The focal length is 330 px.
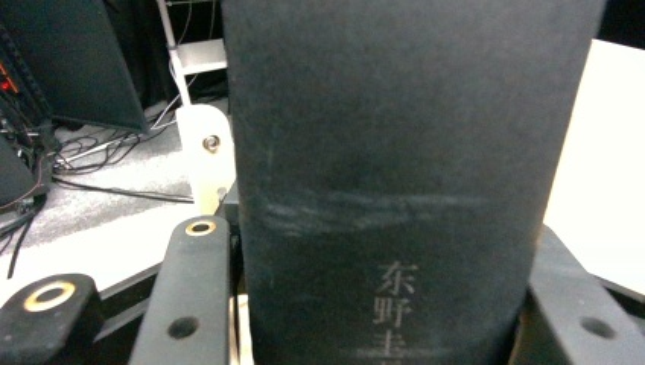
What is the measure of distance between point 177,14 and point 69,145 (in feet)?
2.667

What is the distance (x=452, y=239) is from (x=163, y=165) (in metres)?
1.585

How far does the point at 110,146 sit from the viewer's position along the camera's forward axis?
5.086 feet

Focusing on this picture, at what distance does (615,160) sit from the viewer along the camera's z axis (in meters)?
0.271

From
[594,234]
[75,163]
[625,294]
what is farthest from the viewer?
[75,163]

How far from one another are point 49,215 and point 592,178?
155.7 cm

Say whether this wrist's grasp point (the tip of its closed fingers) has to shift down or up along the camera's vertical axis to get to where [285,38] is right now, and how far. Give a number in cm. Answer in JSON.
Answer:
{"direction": "up", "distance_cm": 2.2}

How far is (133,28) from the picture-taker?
1.451 metres

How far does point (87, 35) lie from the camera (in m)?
1.213

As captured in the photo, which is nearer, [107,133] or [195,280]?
[195,280]

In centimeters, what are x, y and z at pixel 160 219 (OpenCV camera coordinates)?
(-59.8, 13.6, 121.5)

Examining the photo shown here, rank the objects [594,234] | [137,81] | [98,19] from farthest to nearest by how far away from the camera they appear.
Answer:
1. [137,81]
2. [98,19]
3. [594,234]

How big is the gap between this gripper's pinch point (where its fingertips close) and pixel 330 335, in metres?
0.057

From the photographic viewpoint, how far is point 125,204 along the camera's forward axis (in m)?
1.269

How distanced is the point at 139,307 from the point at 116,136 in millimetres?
1848

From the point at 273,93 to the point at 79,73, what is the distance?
1667 millimetres

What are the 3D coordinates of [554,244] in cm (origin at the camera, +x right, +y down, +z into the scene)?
(5.4, 1.4, 7.6)

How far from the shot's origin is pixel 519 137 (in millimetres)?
48

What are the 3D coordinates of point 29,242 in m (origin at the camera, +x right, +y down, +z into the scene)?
(-1.001, 0.204, 1.119)

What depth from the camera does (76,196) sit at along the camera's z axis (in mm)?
1287

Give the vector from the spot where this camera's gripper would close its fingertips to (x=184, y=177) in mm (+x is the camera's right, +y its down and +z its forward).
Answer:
(-595, -27, 1290)

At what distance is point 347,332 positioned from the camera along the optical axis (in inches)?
2.41

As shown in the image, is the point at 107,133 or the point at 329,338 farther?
the point at 107,133

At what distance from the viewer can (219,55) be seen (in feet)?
5.491

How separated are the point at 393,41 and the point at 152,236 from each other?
4.186 feet

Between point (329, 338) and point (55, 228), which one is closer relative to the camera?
point (329, 338)

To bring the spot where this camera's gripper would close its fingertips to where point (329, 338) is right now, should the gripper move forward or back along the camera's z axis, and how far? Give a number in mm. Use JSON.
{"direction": "back", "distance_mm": 49}
